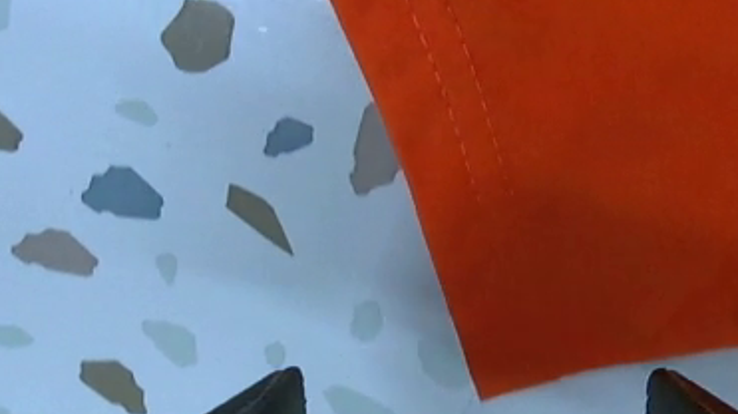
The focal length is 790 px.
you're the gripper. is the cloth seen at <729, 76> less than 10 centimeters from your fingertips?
yes
